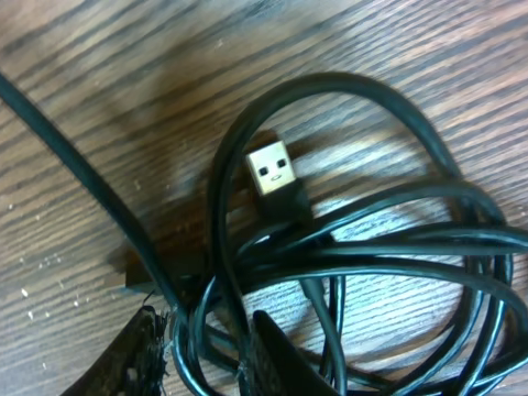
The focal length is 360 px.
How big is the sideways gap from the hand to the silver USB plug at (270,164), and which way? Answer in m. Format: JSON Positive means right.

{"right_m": 0.017}

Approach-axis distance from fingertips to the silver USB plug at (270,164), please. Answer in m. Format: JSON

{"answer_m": 0.024}

